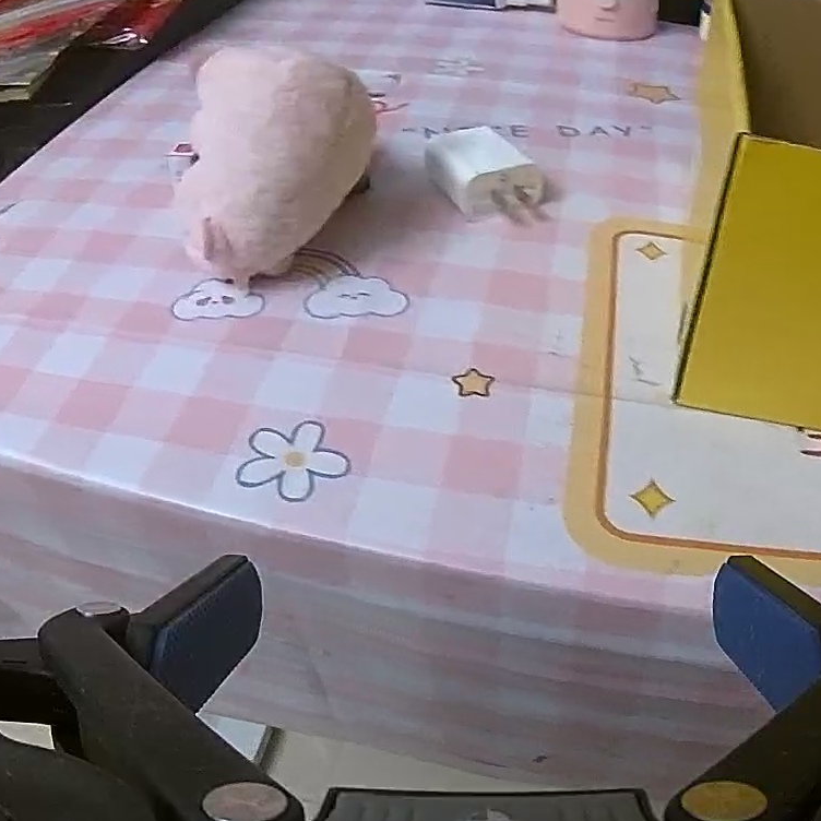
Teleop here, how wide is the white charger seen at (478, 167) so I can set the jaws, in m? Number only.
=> 0.062
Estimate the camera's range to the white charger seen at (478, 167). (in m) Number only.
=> 0.407
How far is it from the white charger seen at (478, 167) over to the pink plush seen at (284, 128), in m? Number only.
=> 0.118
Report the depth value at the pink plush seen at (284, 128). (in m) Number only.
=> 0.320
